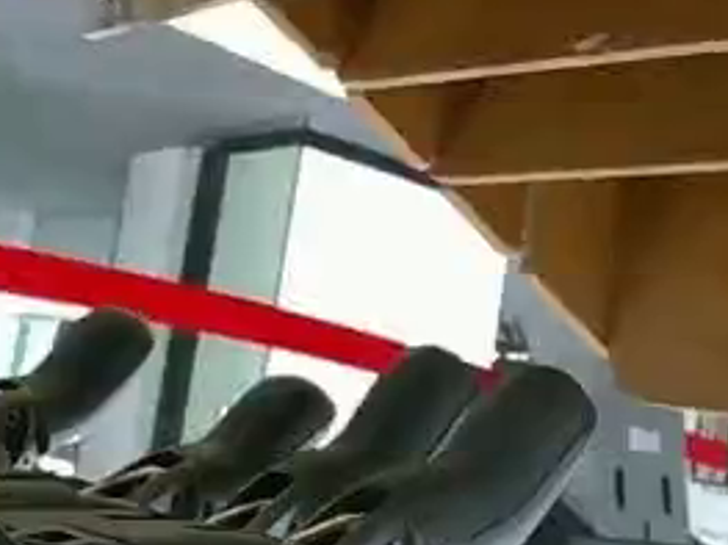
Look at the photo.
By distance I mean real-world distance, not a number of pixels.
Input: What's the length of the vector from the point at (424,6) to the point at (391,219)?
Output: Best guess: 3543 millimetres.
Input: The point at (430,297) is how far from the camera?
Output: Roughly 3824 millimetres from the viewpoint.
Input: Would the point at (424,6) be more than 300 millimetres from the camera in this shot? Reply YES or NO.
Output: NO
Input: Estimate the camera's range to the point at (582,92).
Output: 190 millimetres, roughly.
